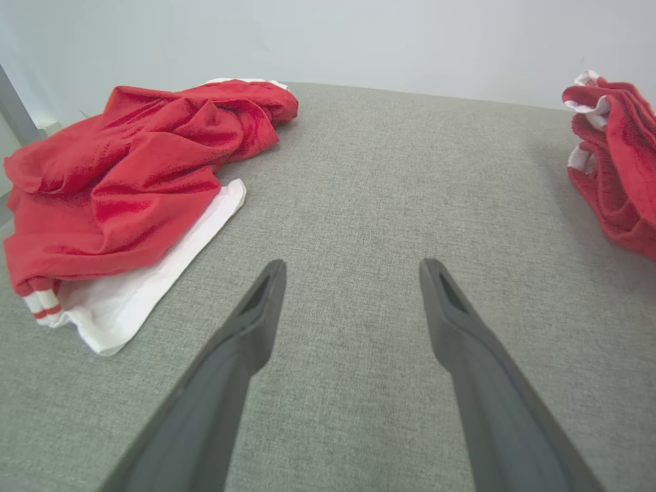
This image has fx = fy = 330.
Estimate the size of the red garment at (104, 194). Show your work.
Real size ~ 22.5 cm
Edge pixels: (7, 257), (275, 85)
Apparent size = sqrt((275 - 7)**2 + (257 - 85)**2) = 318 px
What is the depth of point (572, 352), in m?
0.17
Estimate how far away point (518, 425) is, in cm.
5.9
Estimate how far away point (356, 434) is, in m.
0.15
